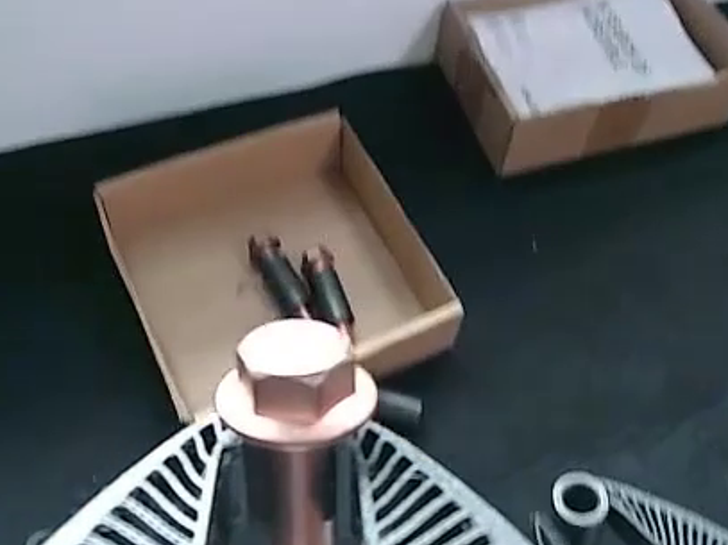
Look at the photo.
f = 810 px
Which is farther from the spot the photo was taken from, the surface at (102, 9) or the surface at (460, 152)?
surface at (460, 152)
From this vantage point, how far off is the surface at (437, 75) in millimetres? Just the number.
649
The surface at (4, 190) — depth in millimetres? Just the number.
533
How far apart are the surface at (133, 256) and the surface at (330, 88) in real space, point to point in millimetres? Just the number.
209
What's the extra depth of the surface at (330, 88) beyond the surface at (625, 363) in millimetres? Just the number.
125
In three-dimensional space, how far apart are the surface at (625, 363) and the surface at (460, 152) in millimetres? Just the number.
197
